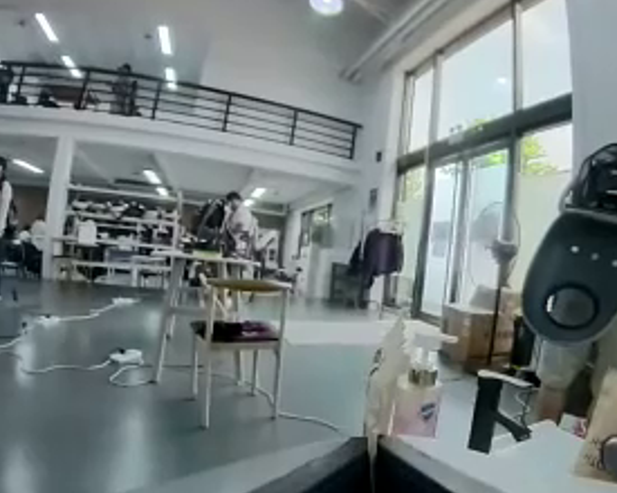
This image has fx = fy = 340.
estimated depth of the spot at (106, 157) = 5.291 meters
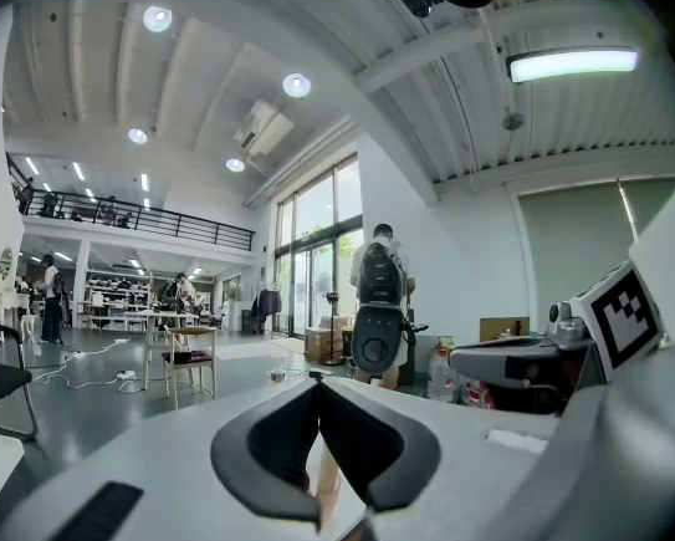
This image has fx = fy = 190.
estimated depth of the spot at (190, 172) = 4.229 meters
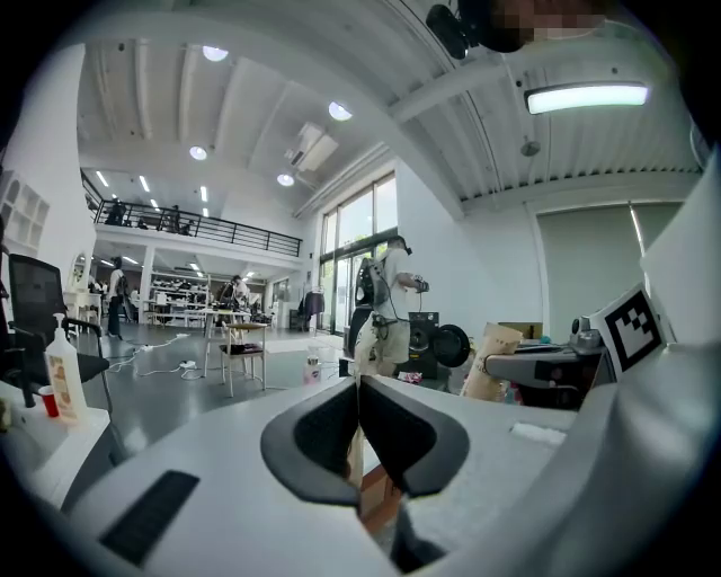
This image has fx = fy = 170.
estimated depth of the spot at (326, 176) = 4.689 meters
